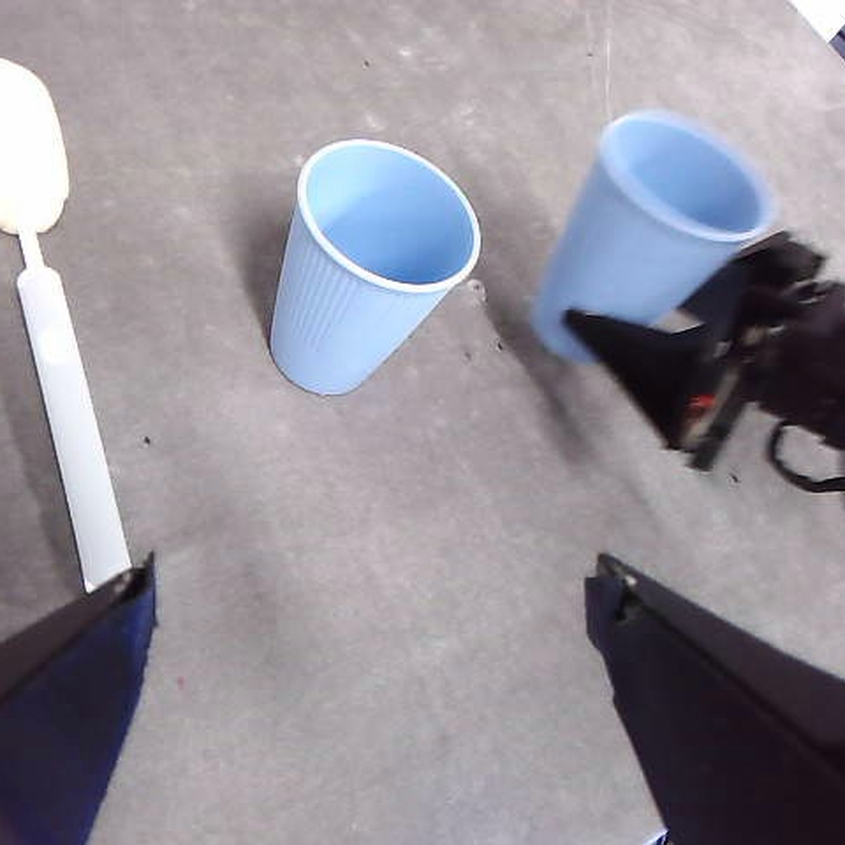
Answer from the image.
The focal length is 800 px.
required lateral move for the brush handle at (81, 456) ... left
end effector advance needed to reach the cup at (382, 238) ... 29.4 cm
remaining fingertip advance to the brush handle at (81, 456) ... 19.5 cm
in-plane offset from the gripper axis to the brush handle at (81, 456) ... 12.3 cm left, then 5.9 cm down
